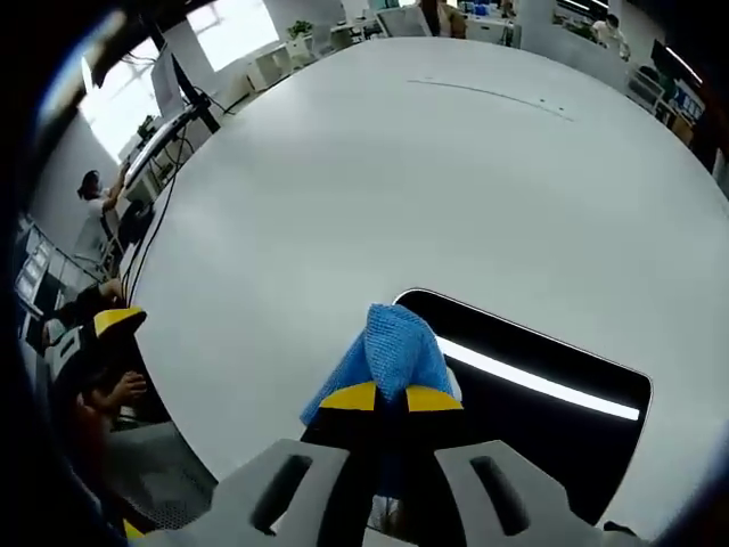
Of the spot at (214, 152) and the spot at (404, 212), which lies nearer to the camera? Use a full sentence. When the spot at (214, 152) and the spot at (404, 212) are compared by distance to the camera, the closer is the spot at (404, 212).
Find the depth of the spot at (541, 305). Use a full sentence. Looking through the camera, the spot at (541, 305) is about 13.9 cm away.
Guess how far the spot at (402, 250) is from the lens. Use a full sentence. As far as I can tell, the spot at (402, 250) is 18.0 cm from the camera.
how far away is the spot at (541, 305) from the spot at (214, 152)
Use a full sentence. From the spot at (214, 152) to the spot at (541, 305) it is 58.5 cm.
Which of the spot at (235, 260) and the spot at (265, 152) is at the front, depth-wise? Use a full sentence. The spot at (235, 260) and the spot at (265, 152) differ in depth, and the closer of them is the spot at (235, 260).
